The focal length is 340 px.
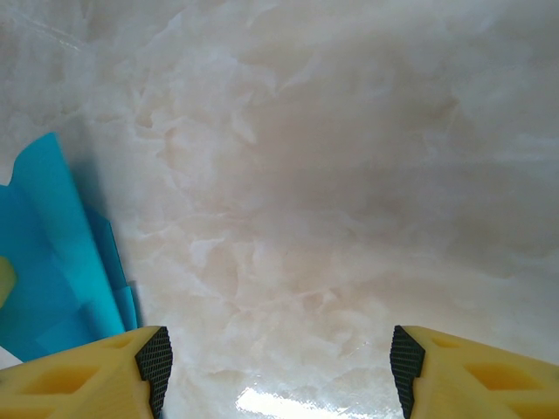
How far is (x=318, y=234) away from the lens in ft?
0.49

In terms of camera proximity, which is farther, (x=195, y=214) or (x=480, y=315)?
(x=195, y=214)

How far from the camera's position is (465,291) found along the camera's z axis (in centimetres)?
12.3

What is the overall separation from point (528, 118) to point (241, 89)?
12.0 cm

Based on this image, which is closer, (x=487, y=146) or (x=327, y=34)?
(x=487, y=146)

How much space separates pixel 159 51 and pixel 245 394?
0.19 meters

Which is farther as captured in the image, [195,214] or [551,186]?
[195,214]

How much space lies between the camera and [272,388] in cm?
15.6

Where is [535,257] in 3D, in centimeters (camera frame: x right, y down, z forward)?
(8.6, 1.5, 11.4)

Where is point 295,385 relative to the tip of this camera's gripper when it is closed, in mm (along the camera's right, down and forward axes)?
(6, 41, 58)

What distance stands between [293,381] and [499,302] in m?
0.09

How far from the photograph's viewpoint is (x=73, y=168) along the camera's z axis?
0.23 m

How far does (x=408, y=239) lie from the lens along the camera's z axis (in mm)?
132

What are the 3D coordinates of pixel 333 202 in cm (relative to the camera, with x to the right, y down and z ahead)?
(2.3, -0.4, 14.6)

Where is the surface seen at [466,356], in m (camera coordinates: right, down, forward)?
(0.039, 0.030, 0.071)

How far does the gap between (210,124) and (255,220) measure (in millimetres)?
56

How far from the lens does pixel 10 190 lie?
0.738 ft

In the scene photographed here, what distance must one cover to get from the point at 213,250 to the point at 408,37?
12.8 centimetres

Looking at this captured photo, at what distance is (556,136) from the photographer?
0.371 feet

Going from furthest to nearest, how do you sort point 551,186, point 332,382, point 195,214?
1. point 195,214
2. point 332,382
3. point 551,186

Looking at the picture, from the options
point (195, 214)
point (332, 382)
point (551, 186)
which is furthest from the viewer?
point (195, 214)

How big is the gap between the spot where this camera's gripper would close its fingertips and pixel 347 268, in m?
0.06

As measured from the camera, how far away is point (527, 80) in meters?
0.12

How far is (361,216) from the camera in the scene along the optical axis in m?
0.14

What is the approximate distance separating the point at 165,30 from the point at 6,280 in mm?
162

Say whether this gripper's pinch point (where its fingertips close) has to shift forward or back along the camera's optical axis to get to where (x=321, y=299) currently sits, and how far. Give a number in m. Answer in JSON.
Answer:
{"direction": "forward", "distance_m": 0.054}

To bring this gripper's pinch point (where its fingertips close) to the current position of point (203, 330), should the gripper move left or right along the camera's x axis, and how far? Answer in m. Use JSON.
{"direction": "left", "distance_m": 0.039}
